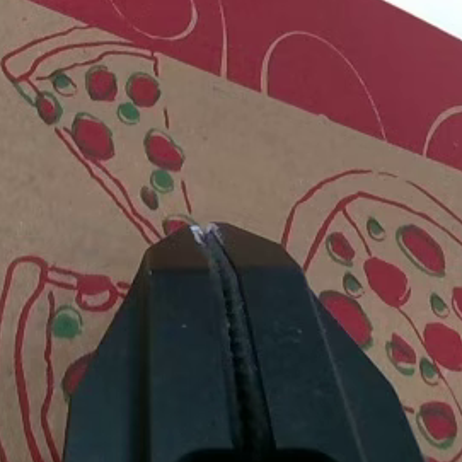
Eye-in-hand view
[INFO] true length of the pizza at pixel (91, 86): 3.6 centimeters
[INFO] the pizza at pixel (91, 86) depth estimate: 11.6 centimeters
